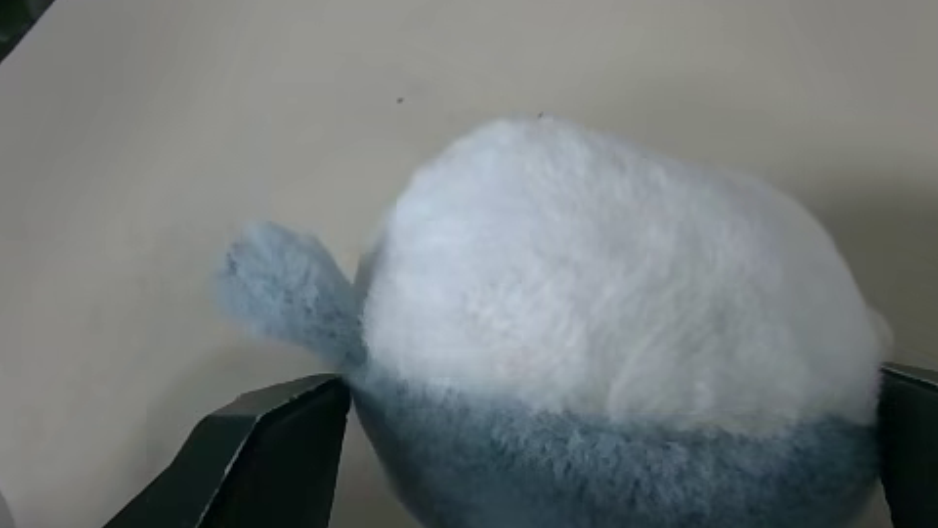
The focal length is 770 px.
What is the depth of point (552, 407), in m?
0.084
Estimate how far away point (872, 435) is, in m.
0.084
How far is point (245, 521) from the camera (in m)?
0.069
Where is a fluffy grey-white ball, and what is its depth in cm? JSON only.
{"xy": [610, 337], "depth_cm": 8.3}
